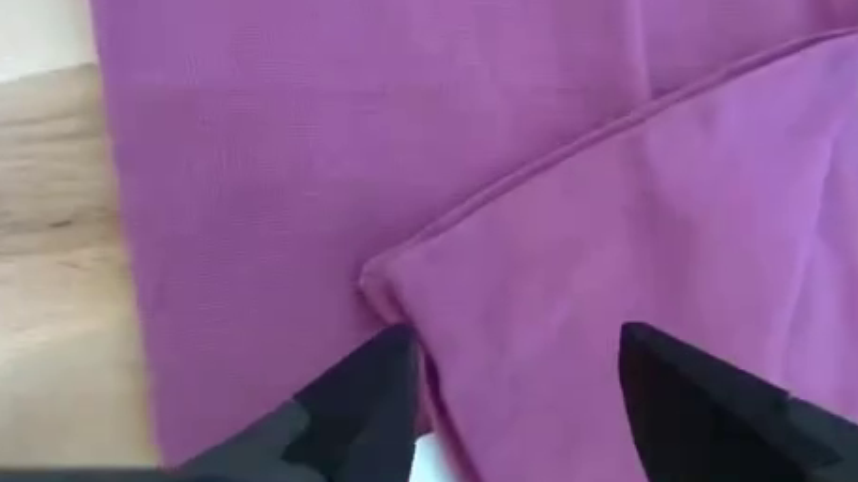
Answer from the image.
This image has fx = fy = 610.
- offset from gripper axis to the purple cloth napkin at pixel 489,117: 1 cm left, 4 cm up.
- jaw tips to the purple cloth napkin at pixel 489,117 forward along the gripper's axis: 5 cm.
